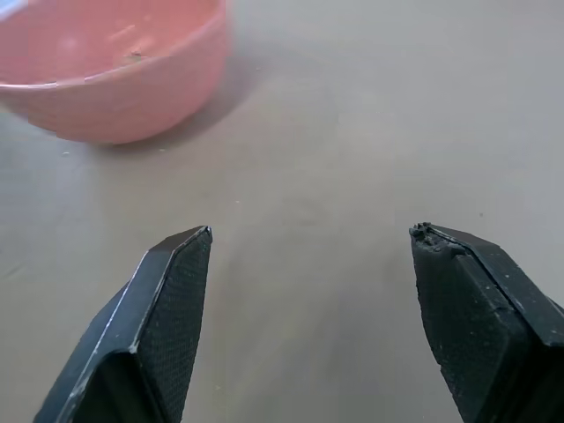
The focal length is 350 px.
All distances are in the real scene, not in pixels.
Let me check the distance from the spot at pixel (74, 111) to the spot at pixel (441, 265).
The 3D distance between the spot at pixel (74, 111) and the spot at pixel (441, 265) comes to 15.2 cm.

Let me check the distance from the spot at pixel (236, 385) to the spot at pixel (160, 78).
The 3D distance between the spot at pixel (236, 385) and the spot at pixel (160, 78) comes to 12.5 cm.

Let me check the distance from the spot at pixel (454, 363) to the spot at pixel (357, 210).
The 3D distance between the spot at pixel (454, 363) and the spot at pixel (357, 210) comes to 7.9 cm.

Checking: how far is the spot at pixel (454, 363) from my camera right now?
The estimated depth of the spot at pixel (454, 363) from the camera is 7.3 cm.

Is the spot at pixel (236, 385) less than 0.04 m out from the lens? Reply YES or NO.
NO.

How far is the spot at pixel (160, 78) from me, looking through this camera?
From the lens, the spot at pixel (160, 78) is about 14.8 cm away.

